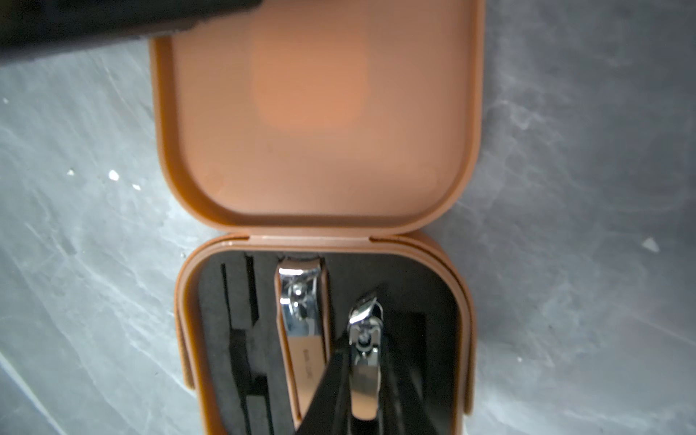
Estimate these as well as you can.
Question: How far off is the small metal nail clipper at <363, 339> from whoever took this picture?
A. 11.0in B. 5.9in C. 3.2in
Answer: C

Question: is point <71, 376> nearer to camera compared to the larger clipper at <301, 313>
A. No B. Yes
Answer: A

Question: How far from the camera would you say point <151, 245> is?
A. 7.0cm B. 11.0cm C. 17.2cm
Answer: B

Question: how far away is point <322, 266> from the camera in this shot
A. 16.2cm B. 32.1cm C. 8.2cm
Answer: C

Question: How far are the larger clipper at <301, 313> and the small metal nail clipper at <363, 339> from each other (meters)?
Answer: 0.022m

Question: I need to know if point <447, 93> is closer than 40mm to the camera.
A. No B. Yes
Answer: A

